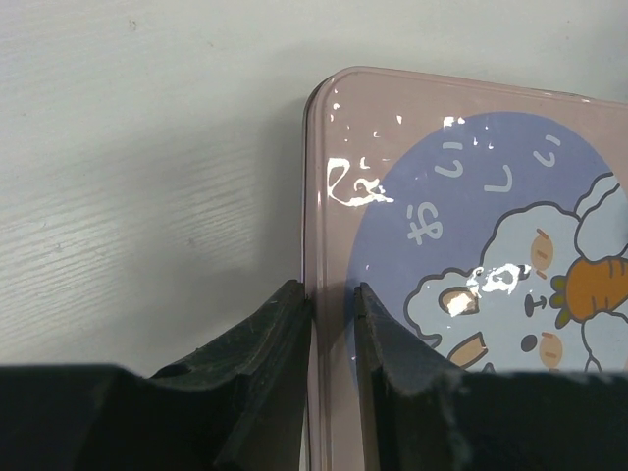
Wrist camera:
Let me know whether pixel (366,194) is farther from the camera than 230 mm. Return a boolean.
False

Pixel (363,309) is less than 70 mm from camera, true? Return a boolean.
False

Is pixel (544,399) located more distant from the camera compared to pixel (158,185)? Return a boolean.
False

